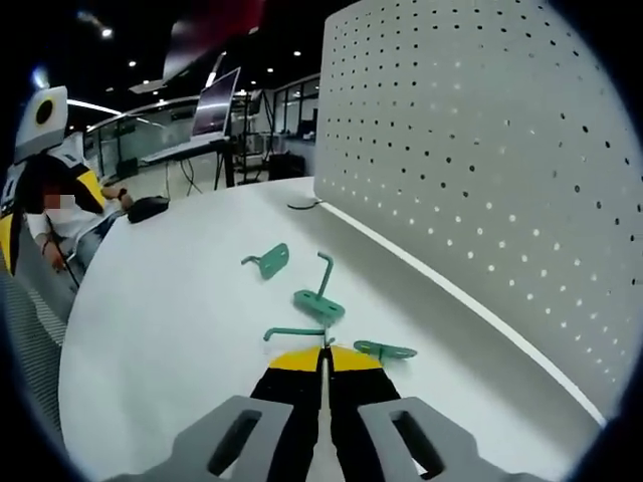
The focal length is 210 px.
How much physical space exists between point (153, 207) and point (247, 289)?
0.319 metres

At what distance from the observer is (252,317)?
15.9cm

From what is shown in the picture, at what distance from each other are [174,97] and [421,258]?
6909mm

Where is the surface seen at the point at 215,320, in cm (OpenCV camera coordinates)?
(-9.0, 5.9, 15.0)

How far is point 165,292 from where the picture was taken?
165mm

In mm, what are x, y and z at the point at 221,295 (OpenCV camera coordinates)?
(-95, 43, 175)

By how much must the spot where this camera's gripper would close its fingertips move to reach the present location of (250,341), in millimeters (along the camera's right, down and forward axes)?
(-66, 14, 12)

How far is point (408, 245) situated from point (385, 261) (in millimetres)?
34

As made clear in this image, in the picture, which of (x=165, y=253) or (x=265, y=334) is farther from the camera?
(x=165, y=253)

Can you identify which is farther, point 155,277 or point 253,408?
point 155,277

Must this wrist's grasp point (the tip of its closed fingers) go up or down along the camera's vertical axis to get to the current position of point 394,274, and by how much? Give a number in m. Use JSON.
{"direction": "up", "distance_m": 0.027}

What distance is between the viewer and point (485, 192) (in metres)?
0.142

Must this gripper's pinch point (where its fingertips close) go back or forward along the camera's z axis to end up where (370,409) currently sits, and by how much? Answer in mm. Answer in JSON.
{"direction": "back", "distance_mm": 76}

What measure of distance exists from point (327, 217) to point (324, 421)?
0.927 ft

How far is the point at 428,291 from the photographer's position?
0.648 ft

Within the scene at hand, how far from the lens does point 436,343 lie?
144 millimetres

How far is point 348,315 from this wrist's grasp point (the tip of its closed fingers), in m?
0.043

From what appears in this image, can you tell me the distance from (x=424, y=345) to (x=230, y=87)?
2.489ft

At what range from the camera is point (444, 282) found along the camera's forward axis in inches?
8.21

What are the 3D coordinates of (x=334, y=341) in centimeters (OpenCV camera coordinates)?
(0.7, 6.9, 14.7)

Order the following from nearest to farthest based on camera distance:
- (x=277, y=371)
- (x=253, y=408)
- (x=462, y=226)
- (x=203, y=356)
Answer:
(x=253, y=408) → (x=277, y=371) → (x=203, y=356) → (x=462, y=226)

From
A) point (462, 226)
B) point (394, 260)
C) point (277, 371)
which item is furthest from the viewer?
point (394, 260)

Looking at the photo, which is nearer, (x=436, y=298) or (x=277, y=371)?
(x=277, y=371)

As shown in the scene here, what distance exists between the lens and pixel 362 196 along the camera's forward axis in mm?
283

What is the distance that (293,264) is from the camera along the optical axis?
22.4cm

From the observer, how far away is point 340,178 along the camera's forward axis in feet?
1.025

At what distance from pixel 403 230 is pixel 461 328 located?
130 millimetres
